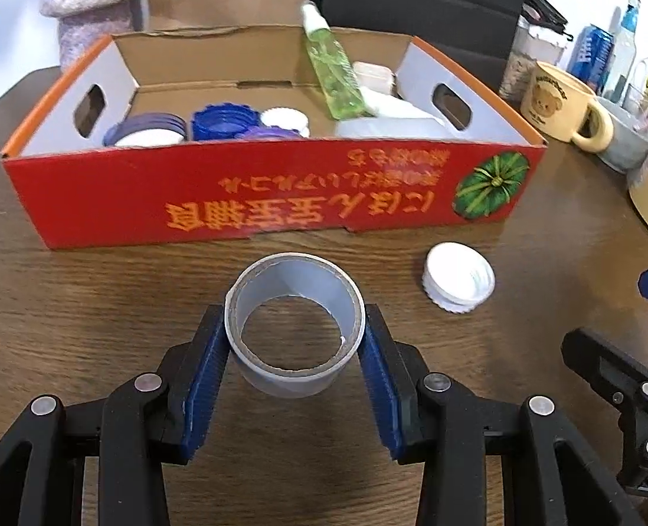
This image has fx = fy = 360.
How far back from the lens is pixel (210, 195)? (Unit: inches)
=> 6.7 inches.
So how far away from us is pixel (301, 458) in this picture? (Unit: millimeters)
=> 135 millimeters.
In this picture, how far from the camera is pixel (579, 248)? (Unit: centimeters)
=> 24.6 centimeters.
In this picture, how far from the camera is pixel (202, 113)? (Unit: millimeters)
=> 255 millimeters.
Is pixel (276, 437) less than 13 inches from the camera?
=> Yes.
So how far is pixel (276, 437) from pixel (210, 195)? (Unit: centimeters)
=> 11.7 centimeters.
